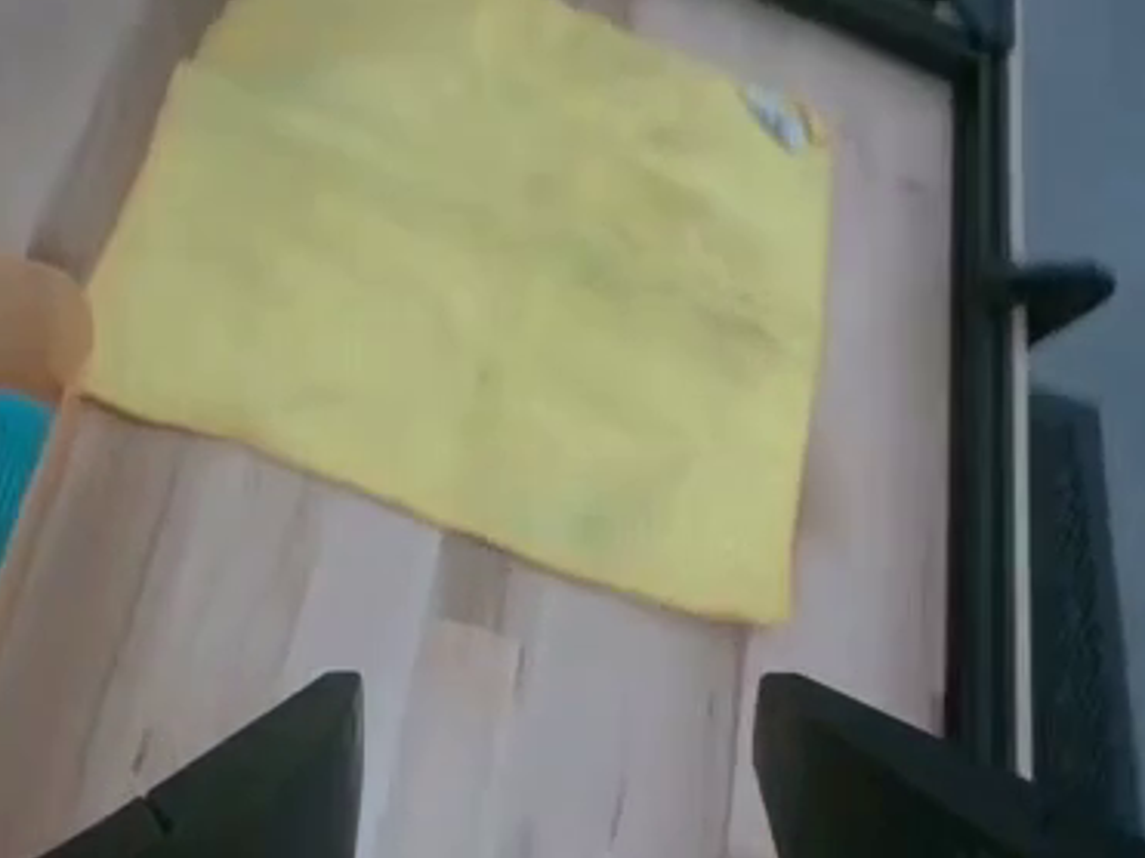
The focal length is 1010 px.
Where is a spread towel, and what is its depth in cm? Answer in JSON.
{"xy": [495, 285], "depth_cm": 42.1}
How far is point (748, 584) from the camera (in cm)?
41.2
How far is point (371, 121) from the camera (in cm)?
42.8
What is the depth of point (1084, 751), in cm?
77.4
